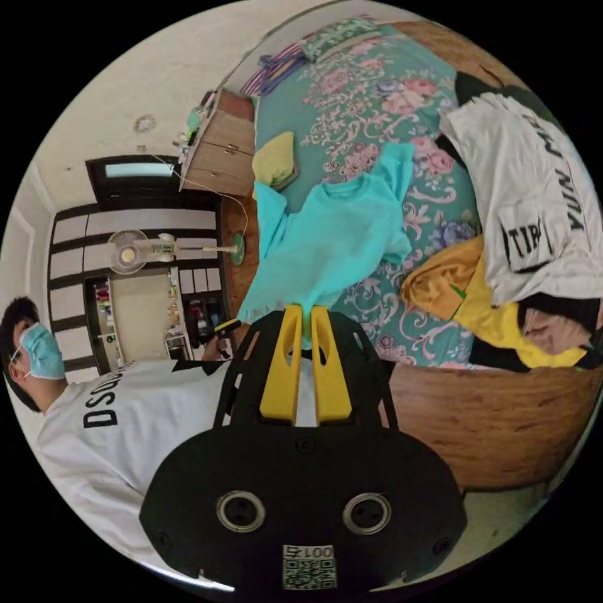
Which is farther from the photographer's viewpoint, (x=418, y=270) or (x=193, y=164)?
(x=193, y=164)

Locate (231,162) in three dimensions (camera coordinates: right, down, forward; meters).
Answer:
(-0.878, -1.833, 1.688)

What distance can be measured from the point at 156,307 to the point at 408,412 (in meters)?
4.572

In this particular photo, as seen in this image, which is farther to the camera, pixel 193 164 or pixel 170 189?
pixel 170 189

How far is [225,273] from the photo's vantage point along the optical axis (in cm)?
357.9

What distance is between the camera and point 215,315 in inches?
140.62

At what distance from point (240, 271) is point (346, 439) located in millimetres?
3279

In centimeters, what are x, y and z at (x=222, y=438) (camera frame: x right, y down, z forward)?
(-2.6, 4.2, 4.5)

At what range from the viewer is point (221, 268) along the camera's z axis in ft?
11.554

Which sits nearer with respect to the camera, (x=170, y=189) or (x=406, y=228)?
(x=406, y=228)

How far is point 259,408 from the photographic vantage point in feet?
0.202

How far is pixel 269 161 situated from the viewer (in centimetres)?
84.7

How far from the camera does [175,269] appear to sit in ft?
9.561

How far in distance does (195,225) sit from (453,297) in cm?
414.1

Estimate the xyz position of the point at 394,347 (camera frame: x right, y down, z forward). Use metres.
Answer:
(0.361, 0.153, 0.618)

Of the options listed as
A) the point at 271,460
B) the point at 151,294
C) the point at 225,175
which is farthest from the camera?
the point at 151,294

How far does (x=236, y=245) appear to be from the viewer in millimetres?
2894

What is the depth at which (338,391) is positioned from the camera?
0.218ft

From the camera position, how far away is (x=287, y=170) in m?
0.815

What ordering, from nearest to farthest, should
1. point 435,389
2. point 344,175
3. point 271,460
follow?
point 271,460, point 344,175, point 435,389

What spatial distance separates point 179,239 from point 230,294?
1571 millimetres

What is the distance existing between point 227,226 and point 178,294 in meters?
1.697

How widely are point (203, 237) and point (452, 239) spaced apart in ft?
13.100
